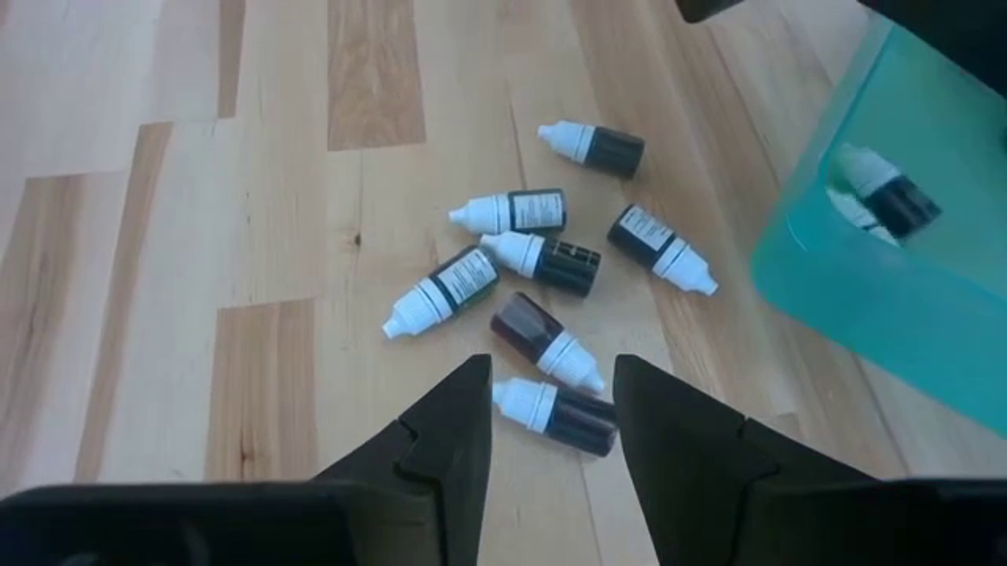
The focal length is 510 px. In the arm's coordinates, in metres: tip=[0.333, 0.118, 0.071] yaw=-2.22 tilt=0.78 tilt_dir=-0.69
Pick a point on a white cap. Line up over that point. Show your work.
White cap: at (568, 135)
Going straight down, the gripper lands at: (524, 427)
Offset right in the picture ≈ 0.021 m
Offset up in the picture ≈ 0.128 m
Picture right, in the arm's axes = (cos(yaw), sin(yaw)) = (cos(-2.22), sin(-2.22)) = (-0.605, -0.797)
Picture up, in the arm's axes = (-sin(yaw), cos(yaw)) = (0.797, -0.605)
Move = offset right × picture right + offset up × picture up = 0.021 × (-0.605, -0.797) + 0.128 × (0.797, -0.605) = (0.089, -0.094) m
New position = tip + move = (0.333, 0.118) + (0.089, -0.094) = (0.422, 0.024) m
Distance to move = √(0.089² + (-0.094)²) = 0.129 m
Lined up already (within 0.02 m)? 0.129 ≥ 0.02, so no
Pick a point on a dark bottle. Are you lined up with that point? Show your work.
Dark bottle: at (554, 261)
Going straight down, the gripper lands at: (524, 427)
Offset right in the picture ≈ 0.012 m
Offset up in the picture ≈ 0.063 m
Picture right, in the arm's axes = (cos(yaw), sin(yaw)) = (cos(-2.22), sin(-2.22)) = (-0.605, -0.797)
Picture up, in the arm's axes = (-sin(yaw), cos(yaw)) = (0.797, -0.605)
Move = offset right × picture right + offset up × picture up = 0.012 × (-0.605, -0.797) + 0.063 × (0.797, -0.605) = (0.043, -0.048) m
New position = tip + move = (0.333, 0.118) + (0.043, -0.048) = (0.376, 0.070) m
Distance to move = √(0.043² + (-0.048)²) = 0.064 m
Lined up (within 0.02 m)? 0.064 ≥ 0.02, so no
